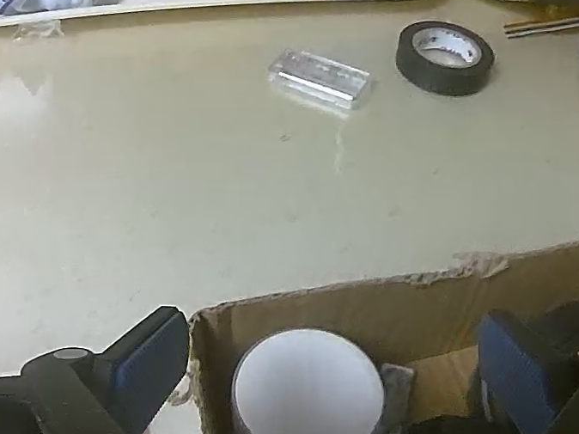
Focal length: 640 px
Question: Where would you grab the tape, its left or right side, to pull it in toward the middle of the image?
Answer: left

Question: If the camera wanted to lean toward the tape, which way would it lean, right or left?
Answer: right

